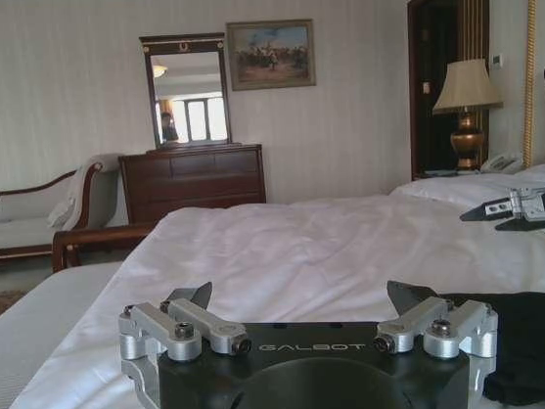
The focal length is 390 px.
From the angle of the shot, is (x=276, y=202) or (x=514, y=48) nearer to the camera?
(x=514, y=48)

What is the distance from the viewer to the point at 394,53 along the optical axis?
3756 millimetres

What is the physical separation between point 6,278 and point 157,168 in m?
1.418

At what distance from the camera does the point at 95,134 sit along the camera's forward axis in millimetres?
3515

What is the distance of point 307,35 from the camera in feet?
11.851

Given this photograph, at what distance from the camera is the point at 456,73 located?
98.90 inches

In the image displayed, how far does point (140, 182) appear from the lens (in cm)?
317.2

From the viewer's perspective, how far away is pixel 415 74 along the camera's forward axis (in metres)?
3.675

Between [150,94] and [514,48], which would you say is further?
[150,94]

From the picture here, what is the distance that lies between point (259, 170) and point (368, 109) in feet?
4.451

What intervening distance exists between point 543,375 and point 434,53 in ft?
12.370

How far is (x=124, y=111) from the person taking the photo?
351.6cm

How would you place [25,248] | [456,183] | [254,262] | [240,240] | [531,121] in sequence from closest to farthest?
[254,262] → [240,240] → [456,183] → [531,121] → [25,248]

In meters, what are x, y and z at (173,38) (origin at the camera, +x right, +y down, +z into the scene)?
(-0.870, -1.465, 3.396)

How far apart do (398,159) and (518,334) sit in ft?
11.701

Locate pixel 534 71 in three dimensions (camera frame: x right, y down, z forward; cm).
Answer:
(157.6, -79.7, 226.5)

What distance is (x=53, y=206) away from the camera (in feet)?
11.232

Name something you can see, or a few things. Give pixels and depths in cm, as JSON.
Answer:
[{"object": "clothes", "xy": [542, 343], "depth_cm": 52.9}]
